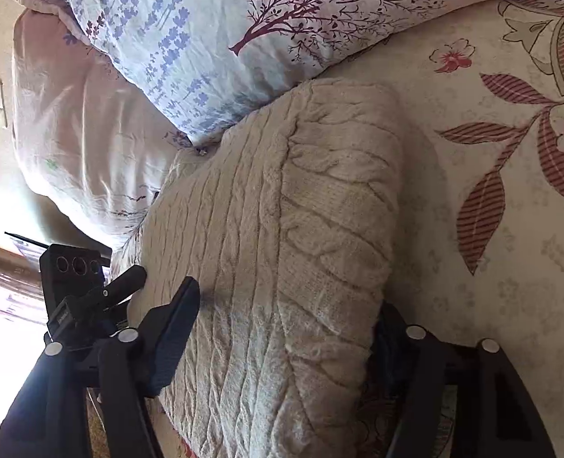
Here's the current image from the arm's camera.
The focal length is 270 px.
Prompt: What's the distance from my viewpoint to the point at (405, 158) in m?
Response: ~0.116 m

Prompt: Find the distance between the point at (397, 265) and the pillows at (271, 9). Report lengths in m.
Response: ~0.141 m

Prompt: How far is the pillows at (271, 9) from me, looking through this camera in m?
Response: ~0.111 m

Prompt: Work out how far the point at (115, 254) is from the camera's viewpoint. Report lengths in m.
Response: ~0.697 m

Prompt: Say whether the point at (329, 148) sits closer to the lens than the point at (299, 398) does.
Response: No

